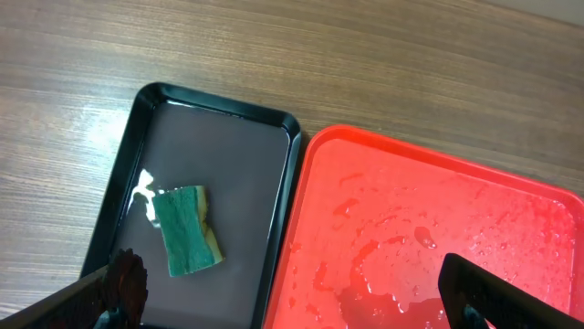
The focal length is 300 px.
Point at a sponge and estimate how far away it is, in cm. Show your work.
Position in the image: (187, 229)
Edges: (177, 188), (197, 271)
Span in pixels = √((197 − 177)² + (271 − 188)²) = 85 px
Physical span ≈ 9.0 cm
Depth = focal length × physical span ÷ span in pixels = 300 × 9.0 ÷ 85 = 31.8 cm
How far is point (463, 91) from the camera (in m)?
0.419
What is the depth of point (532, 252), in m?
0.394
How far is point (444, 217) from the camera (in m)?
0.384
